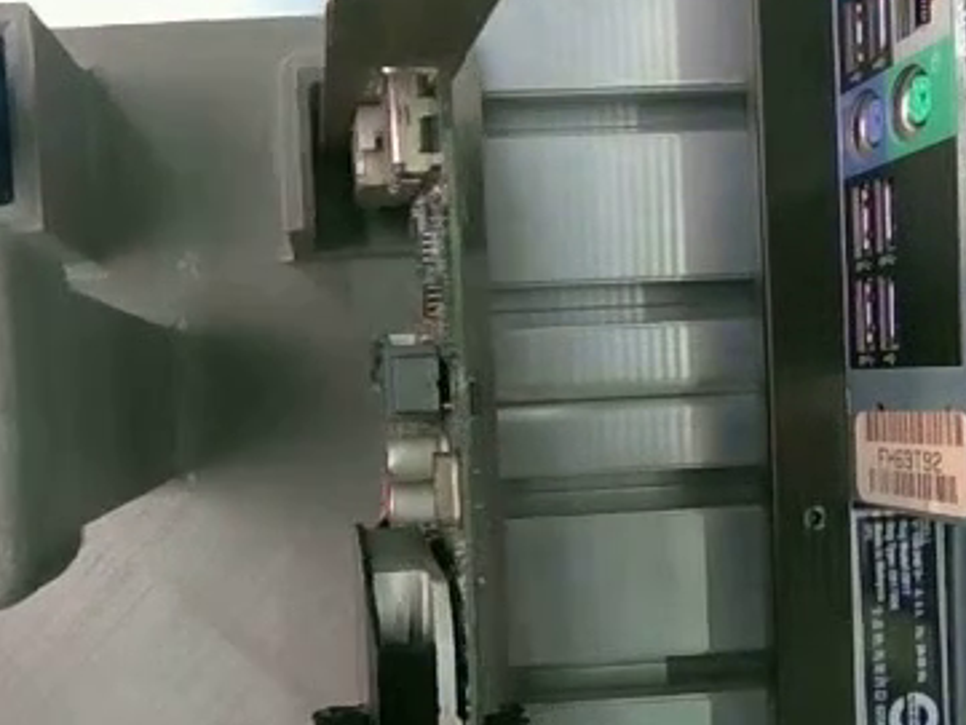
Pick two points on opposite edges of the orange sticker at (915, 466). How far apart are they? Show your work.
Actual size: about 1.8 cm
Edges: (915, 410), (915, 512)
Apparent size = 512 - 410 = 102 px
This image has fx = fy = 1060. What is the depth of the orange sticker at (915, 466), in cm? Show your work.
Depth = focal length * actual size / apparent size = 1060 * 1.8 / 102 = 18.7 cm
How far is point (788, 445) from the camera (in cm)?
20.8
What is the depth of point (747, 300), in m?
0.223
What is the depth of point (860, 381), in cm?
20.1
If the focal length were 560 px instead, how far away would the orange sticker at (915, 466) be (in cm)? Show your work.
Depth = focal length * actual size / apparent size = 560 * 1.8 / 102 = 9.9 cm
